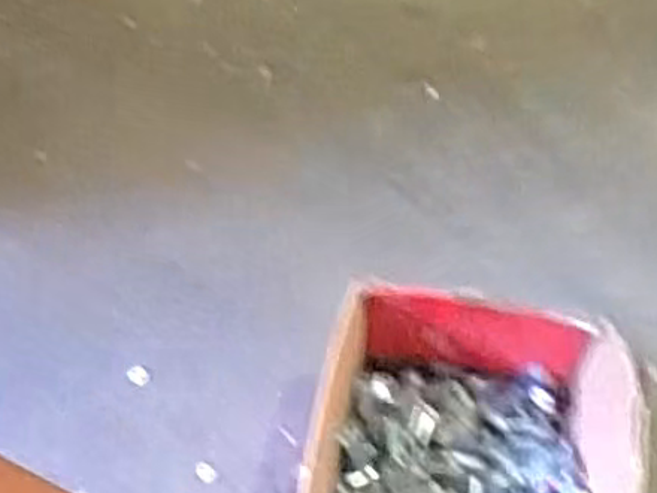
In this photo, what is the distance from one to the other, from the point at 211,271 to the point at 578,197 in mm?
497

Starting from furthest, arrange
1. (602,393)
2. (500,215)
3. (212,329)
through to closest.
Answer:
(500,215) → (212,329) → (602,393)

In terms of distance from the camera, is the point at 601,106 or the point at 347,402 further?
the point at 601,106

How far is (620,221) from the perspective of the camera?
1339 mm

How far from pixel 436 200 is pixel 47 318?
54.6 centimetres

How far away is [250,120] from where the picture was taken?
152.6 cm

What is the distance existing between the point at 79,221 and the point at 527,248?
0.592 meters

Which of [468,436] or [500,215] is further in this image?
[500,215]

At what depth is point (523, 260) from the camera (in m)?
1.321

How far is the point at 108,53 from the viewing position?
152.6 cm

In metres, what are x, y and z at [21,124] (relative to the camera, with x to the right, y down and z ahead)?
(-0.490, -0.194, 1.540)

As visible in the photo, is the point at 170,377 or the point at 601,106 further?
the point at 601,106

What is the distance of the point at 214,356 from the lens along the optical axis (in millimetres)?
1177

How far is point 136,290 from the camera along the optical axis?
4.031 ft

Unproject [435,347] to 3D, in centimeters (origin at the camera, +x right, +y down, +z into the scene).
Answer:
(11.5, 11.1, 109.5)

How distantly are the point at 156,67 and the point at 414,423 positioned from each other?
0.731 metres

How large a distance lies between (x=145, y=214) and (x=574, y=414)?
24.53 inches

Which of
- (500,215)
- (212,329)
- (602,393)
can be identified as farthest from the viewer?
(500,215)

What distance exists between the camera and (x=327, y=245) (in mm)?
1398

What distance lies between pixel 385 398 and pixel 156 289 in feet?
1.077

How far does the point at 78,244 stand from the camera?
126.6 centimetres

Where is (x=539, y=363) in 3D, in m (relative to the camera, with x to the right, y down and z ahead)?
(0.224, 0.126, 1.083)

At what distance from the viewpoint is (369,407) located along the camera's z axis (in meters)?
1.098
